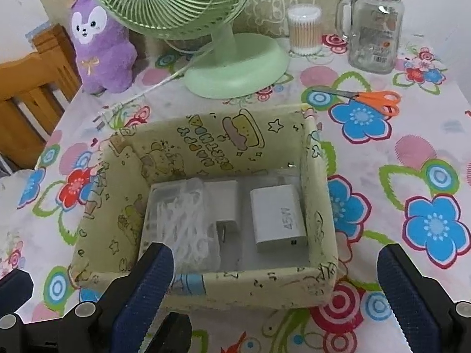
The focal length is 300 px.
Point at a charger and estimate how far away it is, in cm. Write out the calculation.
Pixel: (278, 221)
Endpoints: (273, 186), (282, 247)
Apparent size = √((282 − 273)² + (247 − 186)²) = 62 px
True size ≈ 5.9 cm
Depth = focal length × true size ÷ apparent size = 300 × 5.9 ÷ 62 = 28.5 cm
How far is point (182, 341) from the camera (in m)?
0.094
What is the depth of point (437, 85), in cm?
40.6
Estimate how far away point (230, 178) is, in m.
0.320
